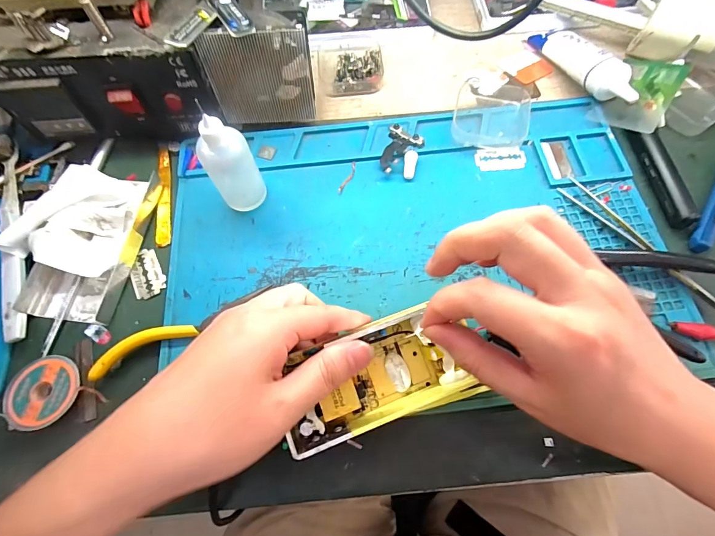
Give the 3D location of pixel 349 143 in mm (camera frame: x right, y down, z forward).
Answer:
(-7, -111, 323)

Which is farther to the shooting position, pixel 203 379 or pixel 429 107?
pixel 429 107

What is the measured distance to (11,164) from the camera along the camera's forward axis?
1.003 ft

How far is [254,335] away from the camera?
0.174m

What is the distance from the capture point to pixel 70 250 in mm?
274

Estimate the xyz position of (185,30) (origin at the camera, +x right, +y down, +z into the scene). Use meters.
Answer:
(-0.117, -0.162, 0.247)

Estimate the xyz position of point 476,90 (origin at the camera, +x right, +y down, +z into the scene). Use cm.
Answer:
(11.4, -17.0, 34.7)

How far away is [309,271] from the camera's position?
10.87 inches

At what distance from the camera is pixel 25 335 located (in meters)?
0.258

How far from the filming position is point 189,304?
0.268 metres

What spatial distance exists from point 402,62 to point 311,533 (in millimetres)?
486

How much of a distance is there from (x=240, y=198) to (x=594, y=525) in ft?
1.678

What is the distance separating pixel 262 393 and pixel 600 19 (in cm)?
44.6

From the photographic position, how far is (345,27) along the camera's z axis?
0.381 m

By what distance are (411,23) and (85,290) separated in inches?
15.67

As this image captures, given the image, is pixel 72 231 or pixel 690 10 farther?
pixel 690 10

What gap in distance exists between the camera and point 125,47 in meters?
0.250

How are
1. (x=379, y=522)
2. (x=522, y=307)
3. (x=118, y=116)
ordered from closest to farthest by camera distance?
(x=522, y=307)
(x=118, y=116)
(x=379, y=522)

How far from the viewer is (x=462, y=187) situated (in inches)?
11.94

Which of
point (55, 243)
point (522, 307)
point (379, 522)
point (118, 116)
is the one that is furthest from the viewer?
point (379, 522)

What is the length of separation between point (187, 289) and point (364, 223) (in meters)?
0.145

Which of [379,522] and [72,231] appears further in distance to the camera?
[379,522]

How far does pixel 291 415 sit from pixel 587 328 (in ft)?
0.449
